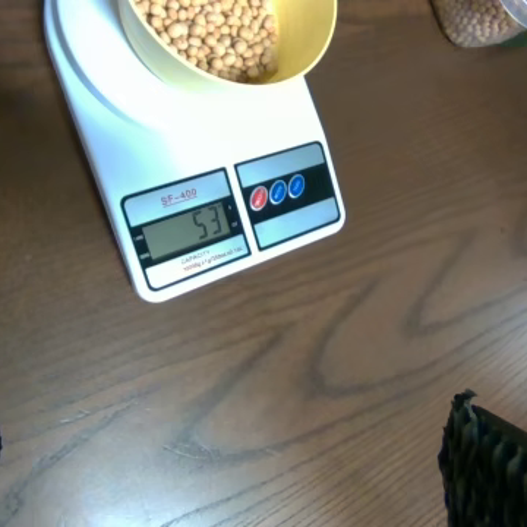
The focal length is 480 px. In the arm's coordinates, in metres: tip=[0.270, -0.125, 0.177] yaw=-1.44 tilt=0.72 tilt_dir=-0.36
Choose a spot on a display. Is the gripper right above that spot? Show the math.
Display: pixel (198, 226)
Spot straight below the gripper: (93, 372)
Offset right in the image ≈ 0.052 m
Offset up in the image ≈ 0.084 m
Image right, in the arm's axes = (cos(yaw), sin(yaw)) = (cos(-1.44), sin(-1.44)) = (0.130, -0.991)
Image up, in the arm's axes = (-sin(yaw), cos(yaw)) = (0.991, 0.130)
Move = offset right × image right + offset up × image up = 0.052 × (0.130, -0.991) + 0.084 × (0.991, 0.130) = (0.090, -0.041) m
Target = tip + move = (0.270, -0.125) + (0.090, -0.041) = (0.360, -0.166) m
Distance to move = √(0.090² + (-0.041)²) = 0.099 m
Lined up (within 0.02 m)? 0.099 ≥ 0.02, so no
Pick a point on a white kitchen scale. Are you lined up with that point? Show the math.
White kitchen scale: pixel (211, 163)
Spot straight below the gripper: (93, 372)
Offset right in the image ≈ 0.058 m
Offset up in the image ≈ 0.121 m
Image right, in the arm's axes = (cos(yaw), sin(yaw)) = (cos(-1.44), sin(-1.44)) = (0.130, -0.991)
Image up, in the arm's axes = (-sin(yaw), cos(yaw)) = (0.991, 0.130)
Move = offset right × image right + offset up × image up = 0.058 × (0.130, -0.991) + 0.121 × (0.991, 0.130) = (0.127, -0.042) m
Target = tip + move = (0.270, -0.125) + (0.127, -0.042) = (0.397, -0.167) m
Distance to move = √(0.127² + (-0.042)²) = 0.134 m
Lined up (within 0.02 m)? 0.134 ≥ 0.02, so no
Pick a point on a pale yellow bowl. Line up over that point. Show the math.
Pale yellow bowl: pixel (299, 37)
Spot straight below the gripper: (93, 372)
Offset right in the image ≈ 0.094 m
Offset up in the image ≈ 0.187 m
Image right, in the arm's axes = (cos(yaw), sin(yaw)) = (cos(-1.44), sin(-1.44)) = (0.130, -0.991)
Image up, in the arm's axes = (-sin(yaw), cos(yaw)) = (0.991, 0.130)
Move = offset right × image right + offset up × image up = 0.094 × (0.130, -0.991) + 0.187 × (0.991, 0.130) = (0.198, -0.069) m
Target = tip + move = (0.270, -0.125) + (0.198, -0.069) = (0.468, -0.194) m
Distance to move = √(0.198² + (-0.069)²) = 0.210 m
Lined up before moving (within 0.02 m)? 0.210 ≥ 0.02, so no
